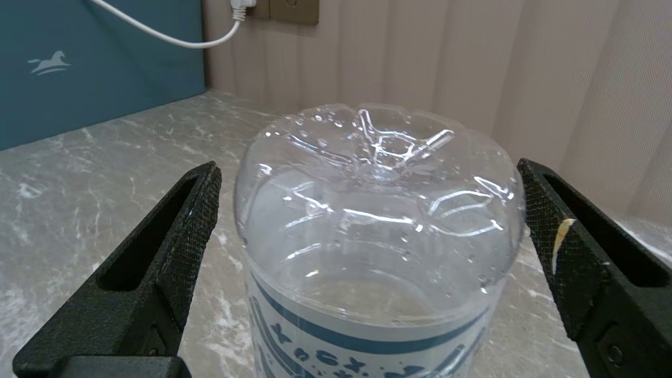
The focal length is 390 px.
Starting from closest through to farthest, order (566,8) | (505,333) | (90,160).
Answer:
(505,333) → (566,8) → (90,160)

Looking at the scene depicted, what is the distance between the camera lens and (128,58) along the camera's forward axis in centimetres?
58.1

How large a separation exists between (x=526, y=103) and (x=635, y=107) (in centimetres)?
9.9

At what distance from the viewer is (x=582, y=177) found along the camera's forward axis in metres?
0.435

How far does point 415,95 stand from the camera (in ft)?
1.672

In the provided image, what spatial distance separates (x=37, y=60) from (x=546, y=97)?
611 mm

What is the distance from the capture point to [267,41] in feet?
2.031

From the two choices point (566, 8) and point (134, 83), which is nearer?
point (566, 8)

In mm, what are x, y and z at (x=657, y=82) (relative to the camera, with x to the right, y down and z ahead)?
(302, -100, 362)

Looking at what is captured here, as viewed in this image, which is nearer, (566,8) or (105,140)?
(566,8)

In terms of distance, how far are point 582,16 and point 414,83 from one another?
19.2 centimetres

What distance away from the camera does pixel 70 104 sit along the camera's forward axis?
53.3 cm

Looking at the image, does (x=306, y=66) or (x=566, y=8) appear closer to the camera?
(x=566, y=8)

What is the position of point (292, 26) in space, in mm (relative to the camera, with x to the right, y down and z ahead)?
(-65, -241, 579)

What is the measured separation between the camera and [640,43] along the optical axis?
358mm

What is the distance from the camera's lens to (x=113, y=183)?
432mm

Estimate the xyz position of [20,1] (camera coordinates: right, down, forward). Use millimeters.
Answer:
(-372, -221, 454)

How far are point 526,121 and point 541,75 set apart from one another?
53 millimetres

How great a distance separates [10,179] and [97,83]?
7.49 inches

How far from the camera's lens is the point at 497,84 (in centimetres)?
44.5

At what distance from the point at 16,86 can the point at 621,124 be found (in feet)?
2.272

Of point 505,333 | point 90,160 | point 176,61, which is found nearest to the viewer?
point 505,333

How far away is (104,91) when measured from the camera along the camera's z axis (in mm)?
567
